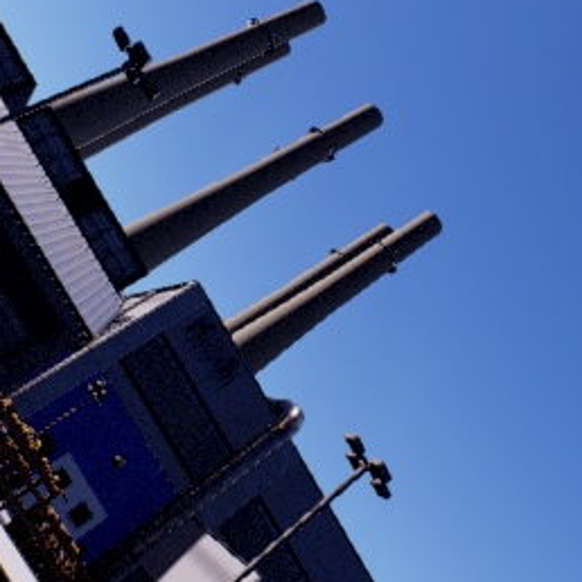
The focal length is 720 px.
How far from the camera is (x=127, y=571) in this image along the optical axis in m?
30.0

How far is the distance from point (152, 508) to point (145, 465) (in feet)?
5.50

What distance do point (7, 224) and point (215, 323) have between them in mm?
11974

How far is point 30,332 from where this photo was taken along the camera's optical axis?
3599 cm

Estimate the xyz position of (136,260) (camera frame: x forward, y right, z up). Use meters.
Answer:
(40.97, -8.49, 1.99)

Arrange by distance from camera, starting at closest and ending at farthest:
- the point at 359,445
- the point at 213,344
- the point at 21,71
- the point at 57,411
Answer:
the point at 359,445, the point at 57,411, the point at 213,344, the point at 21,71

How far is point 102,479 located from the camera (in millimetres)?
29959

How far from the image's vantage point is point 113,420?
30.2 meters

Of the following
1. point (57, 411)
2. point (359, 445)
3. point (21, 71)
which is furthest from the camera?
point (21, 71)

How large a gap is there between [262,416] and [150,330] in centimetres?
624

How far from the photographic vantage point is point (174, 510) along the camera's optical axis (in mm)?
29800

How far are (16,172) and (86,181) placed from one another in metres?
7.64

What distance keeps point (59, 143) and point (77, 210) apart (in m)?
3.86

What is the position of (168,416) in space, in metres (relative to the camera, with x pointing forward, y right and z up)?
(31.12, -4.95, -4.86)

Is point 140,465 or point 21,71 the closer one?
point 140,465

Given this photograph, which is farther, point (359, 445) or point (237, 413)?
point (237, 413)

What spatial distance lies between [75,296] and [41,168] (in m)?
10.3

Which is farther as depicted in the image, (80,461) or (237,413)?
(237,413)

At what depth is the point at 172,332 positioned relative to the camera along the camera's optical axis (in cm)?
3114

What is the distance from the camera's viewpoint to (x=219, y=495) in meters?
31.5

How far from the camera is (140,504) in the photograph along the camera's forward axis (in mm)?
30492

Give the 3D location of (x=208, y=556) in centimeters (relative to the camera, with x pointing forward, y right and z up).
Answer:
(2754, -282, -912)

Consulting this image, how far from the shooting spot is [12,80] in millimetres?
38857
